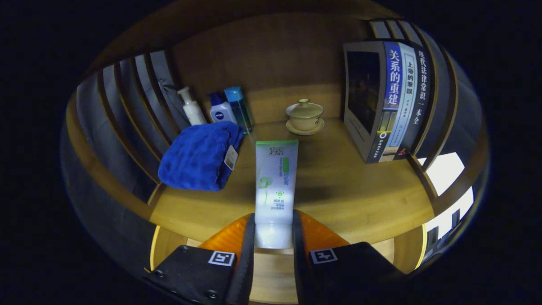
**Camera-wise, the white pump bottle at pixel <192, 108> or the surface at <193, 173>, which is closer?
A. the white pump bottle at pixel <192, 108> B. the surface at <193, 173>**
B. the surface at <193, 173>

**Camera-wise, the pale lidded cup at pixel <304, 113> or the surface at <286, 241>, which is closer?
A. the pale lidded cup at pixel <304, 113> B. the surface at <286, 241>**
B. the surface at <286, 241>

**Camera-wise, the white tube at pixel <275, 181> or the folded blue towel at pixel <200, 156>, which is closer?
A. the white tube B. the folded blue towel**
A. the white tube

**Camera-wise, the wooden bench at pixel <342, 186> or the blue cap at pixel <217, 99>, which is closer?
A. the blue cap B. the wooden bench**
B. the wooden bench

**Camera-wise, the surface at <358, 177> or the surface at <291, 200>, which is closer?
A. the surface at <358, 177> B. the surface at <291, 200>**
B. the surface at <291, 200>

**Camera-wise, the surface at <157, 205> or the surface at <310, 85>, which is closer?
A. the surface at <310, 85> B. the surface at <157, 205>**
B. the surface at <157, 205>

